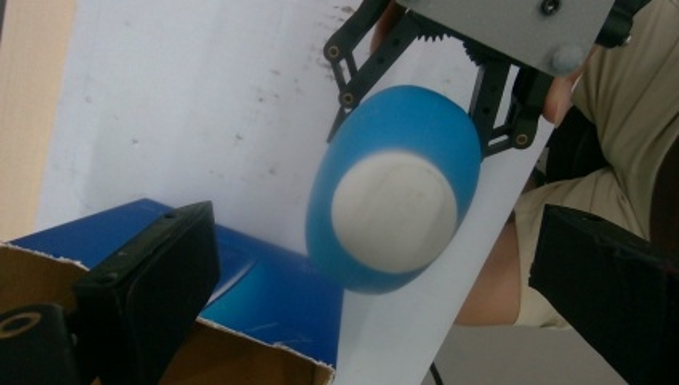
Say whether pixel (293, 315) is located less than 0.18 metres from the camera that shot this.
no
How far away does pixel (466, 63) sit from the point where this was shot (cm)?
I'd estimate 35.1 centimetres.
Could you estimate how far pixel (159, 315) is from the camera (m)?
I'd estimate 0.070 metres.
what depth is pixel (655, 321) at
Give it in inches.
I'd say 2.4 inches.
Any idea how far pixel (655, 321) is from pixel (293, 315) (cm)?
Approximately 25.3 centimetres.
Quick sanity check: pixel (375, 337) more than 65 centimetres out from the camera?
no
